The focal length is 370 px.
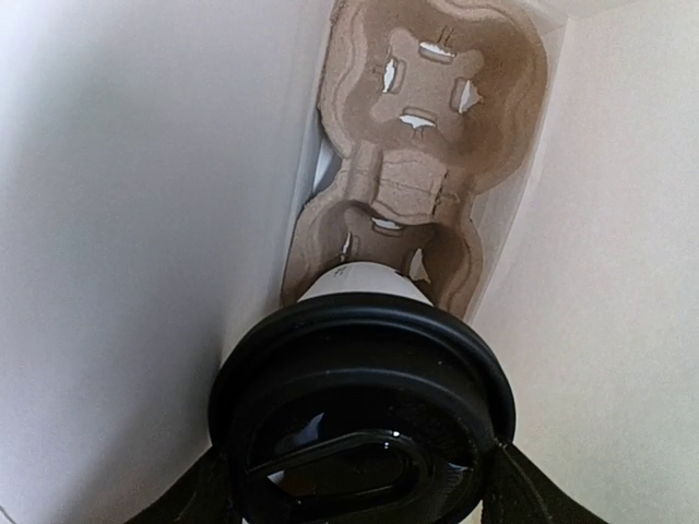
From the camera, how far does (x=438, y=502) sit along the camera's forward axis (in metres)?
0.08

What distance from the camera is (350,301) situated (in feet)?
0.28

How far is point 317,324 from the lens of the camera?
0.272 feet

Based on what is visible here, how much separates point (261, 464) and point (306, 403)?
20 millimetres

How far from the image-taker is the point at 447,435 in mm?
74

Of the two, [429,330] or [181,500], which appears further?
[429,330]

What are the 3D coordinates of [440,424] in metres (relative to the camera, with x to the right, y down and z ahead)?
(0.019, 0.036, 0.073)

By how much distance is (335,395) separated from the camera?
74mm

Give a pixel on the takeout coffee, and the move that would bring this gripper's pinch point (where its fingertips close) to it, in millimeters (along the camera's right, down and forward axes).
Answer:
(360, 415), offset (0, -21, -18)

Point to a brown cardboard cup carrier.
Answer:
(421, 131)

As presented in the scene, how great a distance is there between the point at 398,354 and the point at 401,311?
10 mm

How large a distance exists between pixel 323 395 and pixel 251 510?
0.04 meters

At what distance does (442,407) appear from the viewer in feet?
0.24

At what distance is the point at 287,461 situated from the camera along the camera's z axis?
0.242 feet

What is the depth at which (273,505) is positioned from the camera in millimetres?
77

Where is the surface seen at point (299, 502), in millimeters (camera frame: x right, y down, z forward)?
(-14, 60, 78)

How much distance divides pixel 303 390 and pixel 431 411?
2.7cm

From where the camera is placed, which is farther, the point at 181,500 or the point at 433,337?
the point at 433,337
